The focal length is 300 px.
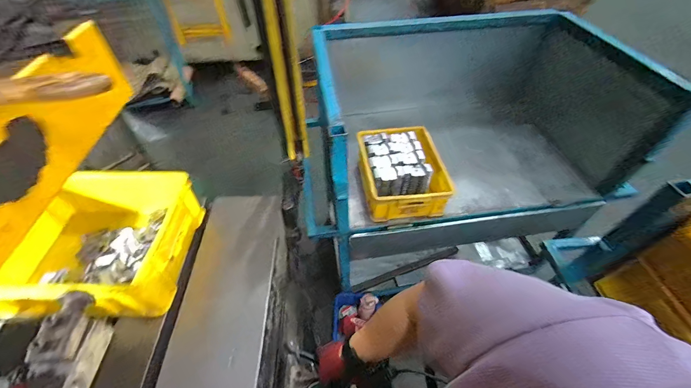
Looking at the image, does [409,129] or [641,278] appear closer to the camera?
[641,278]

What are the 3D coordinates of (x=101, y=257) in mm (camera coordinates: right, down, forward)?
(-504, 131, 623)

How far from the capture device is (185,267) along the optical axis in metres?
0.623

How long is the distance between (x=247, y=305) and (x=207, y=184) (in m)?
1.633

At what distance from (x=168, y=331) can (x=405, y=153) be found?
83.2cm

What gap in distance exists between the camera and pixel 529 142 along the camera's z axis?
1146 mm

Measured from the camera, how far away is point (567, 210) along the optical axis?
1.108 meters

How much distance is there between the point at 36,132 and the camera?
264 millimetres

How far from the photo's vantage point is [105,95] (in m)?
0.333

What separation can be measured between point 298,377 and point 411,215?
60.8 cm

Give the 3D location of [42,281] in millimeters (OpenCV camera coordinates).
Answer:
(-597, 173, 593)

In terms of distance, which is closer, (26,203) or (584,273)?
(26,203)

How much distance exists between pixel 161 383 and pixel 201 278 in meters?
0.179

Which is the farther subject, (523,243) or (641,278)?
(523,243)

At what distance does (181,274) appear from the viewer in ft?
2.015

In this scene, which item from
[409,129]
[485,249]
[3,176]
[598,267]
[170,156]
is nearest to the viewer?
[3,176]

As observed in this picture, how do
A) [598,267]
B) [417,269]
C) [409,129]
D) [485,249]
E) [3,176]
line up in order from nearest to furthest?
1. [3,176]
2. [598,267]
3. [409,129]
4. [417,269]
5. [485,249]

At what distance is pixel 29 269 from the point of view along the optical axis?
24.22 inches

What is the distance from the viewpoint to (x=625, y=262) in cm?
76.9

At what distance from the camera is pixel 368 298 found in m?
1.317

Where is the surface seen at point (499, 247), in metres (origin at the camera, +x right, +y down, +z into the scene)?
(0.810, 0.283, 1.586)

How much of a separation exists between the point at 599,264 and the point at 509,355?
86.3 cm

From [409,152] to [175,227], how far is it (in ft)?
2.457
